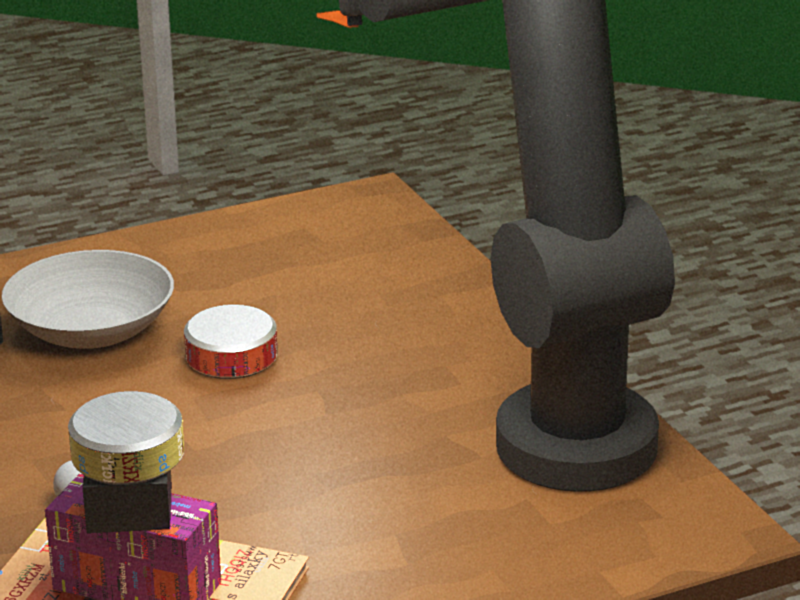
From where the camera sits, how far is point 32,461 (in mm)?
1956

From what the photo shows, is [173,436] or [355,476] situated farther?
[355,476]

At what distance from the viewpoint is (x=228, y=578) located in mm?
1783

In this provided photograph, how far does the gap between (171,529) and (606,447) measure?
39.5 centimetres

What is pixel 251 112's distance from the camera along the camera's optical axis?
495.0 centimetres

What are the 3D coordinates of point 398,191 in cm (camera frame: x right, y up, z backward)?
(-0.2, 11.5, -241.8)

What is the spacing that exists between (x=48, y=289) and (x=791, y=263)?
93.16 inches

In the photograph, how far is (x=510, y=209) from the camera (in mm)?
4514

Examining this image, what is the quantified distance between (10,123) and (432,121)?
0.910 meters

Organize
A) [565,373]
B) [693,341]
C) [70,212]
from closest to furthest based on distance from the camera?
[565,373]
[693,341]
[70,212]

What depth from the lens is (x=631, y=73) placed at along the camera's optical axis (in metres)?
5.054

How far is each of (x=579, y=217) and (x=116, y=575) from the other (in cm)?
46.2

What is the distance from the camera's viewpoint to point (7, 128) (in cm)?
489.0

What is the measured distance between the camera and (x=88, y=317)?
2.173 meters

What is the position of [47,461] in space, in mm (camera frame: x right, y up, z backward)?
(-303, -139, -1956)

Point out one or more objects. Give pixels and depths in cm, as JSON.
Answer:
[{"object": "can", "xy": [230, 341], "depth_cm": 206.6}]

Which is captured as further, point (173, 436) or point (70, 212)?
point (70, 212)

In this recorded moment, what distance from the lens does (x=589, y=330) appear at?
6.093 feet
